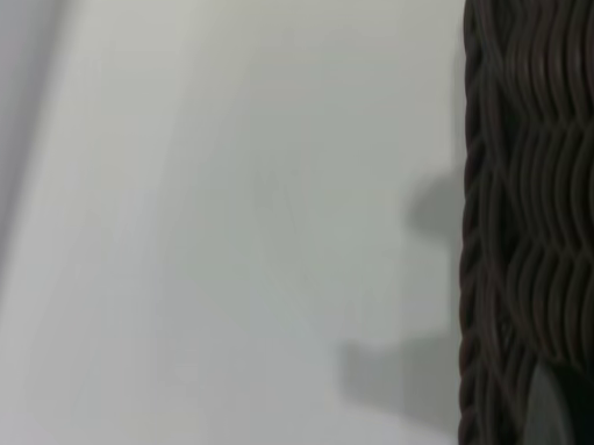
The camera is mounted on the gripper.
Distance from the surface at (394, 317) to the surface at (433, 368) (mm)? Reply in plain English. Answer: The distance from the surface at (433, 368) to the surface at (394, 317) is 26 millimeters.
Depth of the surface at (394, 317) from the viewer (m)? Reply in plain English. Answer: The surface at (394, 317) has a depth from the camera of 0.297 meters.
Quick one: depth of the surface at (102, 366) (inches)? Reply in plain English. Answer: The surface at (102, 366) lies at roughly 13.4 inches from the camera.
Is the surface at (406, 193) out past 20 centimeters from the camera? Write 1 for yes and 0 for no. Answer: 1
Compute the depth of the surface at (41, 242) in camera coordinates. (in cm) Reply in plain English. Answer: Looking through the camera, the surface at (41, 242) is about 35.0 centimeters away.
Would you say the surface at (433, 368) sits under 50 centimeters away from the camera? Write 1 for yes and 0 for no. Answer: 1
